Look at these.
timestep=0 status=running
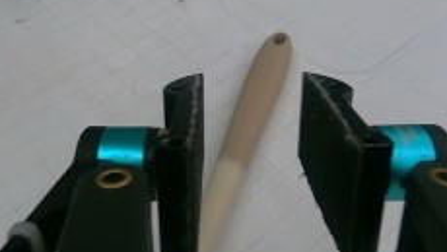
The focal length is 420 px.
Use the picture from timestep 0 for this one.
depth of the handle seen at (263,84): 253 mm.
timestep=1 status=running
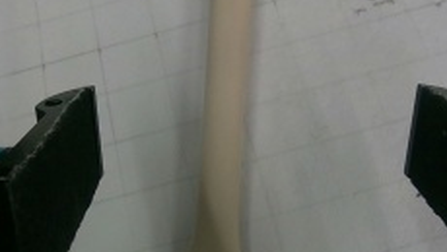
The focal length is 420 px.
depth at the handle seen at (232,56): 157 mm.
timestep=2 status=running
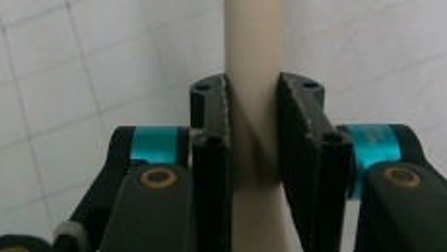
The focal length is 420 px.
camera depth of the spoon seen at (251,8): 96 mm.
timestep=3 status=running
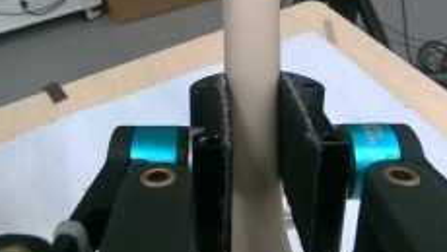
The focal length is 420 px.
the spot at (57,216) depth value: 429 mm.
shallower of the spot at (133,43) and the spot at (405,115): The spot at (405,115).
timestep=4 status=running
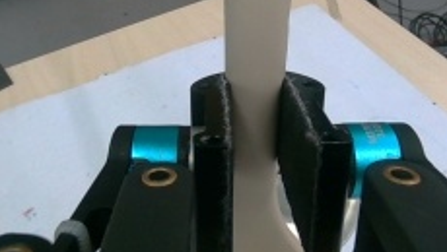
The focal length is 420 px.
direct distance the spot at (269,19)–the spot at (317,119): 25 mm.
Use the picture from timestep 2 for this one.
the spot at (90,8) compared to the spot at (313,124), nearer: The spot at (313,124).
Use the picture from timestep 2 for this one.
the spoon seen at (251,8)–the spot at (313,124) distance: 33 mm.
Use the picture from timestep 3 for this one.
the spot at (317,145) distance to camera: 76 mm.
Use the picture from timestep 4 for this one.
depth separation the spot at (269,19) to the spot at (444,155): 261 mm.
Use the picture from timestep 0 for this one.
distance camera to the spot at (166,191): 77 mm.
